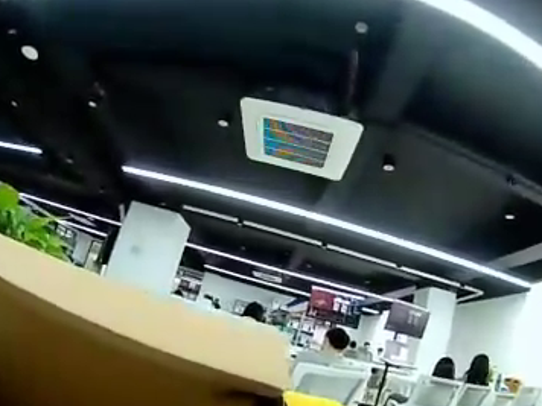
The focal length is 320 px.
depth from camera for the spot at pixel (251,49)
2.18 meters.
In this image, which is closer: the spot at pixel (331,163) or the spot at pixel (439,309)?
The spot at pixel (331,163).
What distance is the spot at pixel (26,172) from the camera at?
4.28 meters.
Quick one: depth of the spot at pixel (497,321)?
4.17 meters.
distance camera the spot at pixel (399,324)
3.23 meters.
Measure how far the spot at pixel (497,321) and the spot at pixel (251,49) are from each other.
5.39 meters.
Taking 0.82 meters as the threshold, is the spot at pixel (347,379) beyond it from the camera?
Yes.
